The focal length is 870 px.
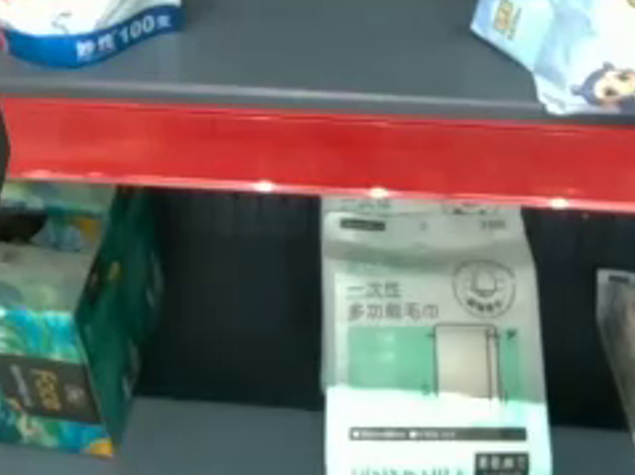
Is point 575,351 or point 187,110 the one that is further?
point 575,351

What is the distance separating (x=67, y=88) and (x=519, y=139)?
21.7 cm

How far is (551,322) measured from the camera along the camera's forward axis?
2.752 feet

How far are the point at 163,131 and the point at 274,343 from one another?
44.0cm

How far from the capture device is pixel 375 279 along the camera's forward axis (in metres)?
0.720

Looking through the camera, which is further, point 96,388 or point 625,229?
point 625,229

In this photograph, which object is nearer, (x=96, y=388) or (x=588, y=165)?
(x=588, y=165)

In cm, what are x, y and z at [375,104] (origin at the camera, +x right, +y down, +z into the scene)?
(2.7, -6.2, 41.3)

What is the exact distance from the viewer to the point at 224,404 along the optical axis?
792mm

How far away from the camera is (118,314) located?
0.720m

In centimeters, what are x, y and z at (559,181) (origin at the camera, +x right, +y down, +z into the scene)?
(11.2, -2.6, 41.7)

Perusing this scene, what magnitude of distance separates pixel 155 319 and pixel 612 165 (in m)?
0.517

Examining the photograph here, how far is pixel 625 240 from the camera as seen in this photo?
2.809ft

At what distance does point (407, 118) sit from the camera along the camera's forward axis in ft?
1.359

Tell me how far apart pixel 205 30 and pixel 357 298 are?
31.5cm

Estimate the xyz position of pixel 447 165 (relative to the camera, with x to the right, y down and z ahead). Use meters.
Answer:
(0.061, -0.034, 0.418)

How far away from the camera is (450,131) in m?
0.412

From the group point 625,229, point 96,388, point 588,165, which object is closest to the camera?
point 588,165

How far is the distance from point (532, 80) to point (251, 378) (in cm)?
46.7

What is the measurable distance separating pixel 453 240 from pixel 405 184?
330 millimetres

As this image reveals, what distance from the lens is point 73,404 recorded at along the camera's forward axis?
697mm

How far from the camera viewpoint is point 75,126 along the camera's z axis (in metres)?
0.424

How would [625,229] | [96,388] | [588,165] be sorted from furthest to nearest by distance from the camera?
[625,229] > [96,388] > [588,165]
